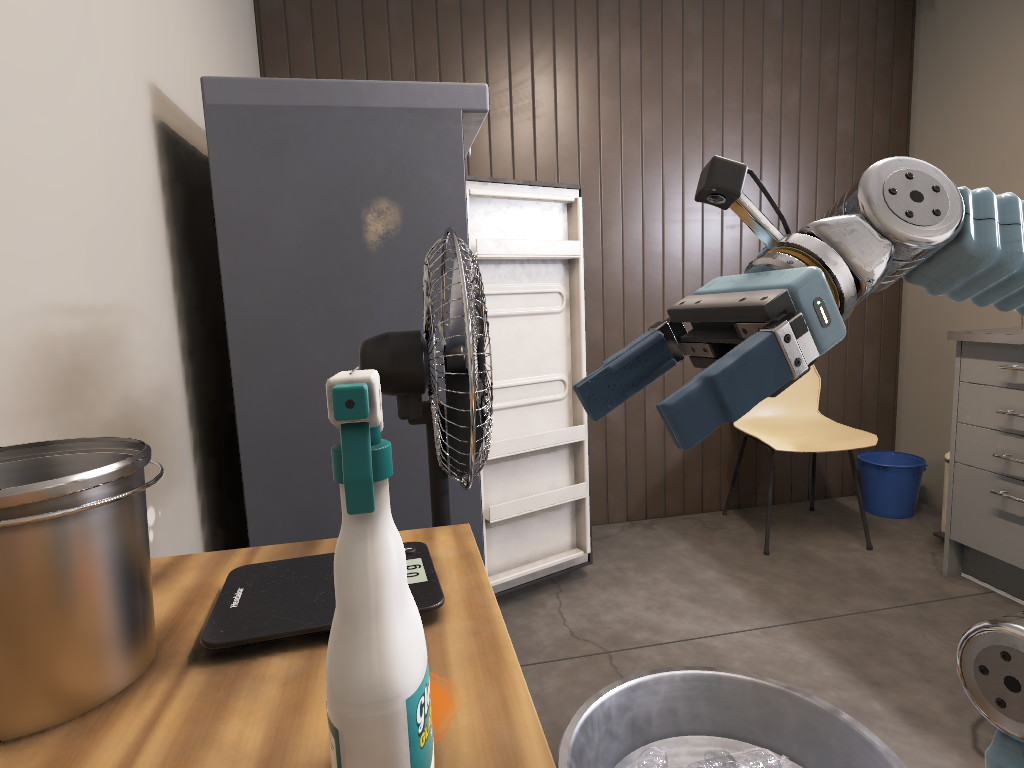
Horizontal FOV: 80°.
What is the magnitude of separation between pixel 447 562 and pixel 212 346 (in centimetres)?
107.8

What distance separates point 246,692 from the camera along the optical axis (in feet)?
1.599

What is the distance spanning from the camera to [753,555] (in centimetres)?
249.4

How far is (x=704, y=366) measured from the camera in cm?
42.4

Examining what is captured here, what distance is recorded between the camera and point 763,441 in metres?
2.441

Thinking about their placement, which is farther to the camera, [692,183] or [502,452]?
[692,183]

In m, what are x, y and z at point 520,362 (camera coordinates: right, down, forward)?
(0.029, -0.074, 2.094)

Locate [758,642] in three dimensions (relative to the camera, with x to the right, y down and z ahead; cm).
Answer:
(76.4, 80.1, 187.9)

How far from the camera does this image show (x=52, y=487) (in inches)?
17.00

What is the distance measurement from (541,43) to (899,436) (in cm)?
260.2

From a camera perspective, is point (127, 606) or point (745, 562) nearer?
point (127, 606)

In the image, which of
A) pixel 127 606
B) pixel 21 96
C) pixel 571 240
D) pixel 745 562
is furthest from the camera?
pixel 745 562

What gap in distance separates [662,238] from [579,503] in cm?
129.5

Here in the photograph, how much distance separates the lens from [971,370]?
2090mm

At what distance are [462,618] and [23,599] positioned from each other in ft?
1.135

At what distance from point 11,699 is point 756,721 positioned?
1.509 meters

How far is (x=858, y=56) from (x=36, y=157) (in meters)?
3.285

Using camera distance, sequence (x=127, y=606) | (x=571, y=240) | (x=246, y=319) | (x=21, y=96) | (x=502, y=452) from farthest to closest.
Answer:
(x=571, y=240) → (x=502, y=452) → (x=246, y=319) → (x=21, y=96) → (x=127, y=606)

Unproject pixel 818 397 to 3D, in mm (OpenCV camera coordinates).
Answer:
(1427, 63, 2822)

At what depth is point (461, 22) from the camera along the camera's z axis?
248.6 cm

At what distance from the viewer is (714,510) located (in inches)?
118.22

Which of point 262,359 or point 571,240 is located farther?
point 571,240

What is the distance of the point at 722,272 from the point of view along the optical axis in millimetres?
2850
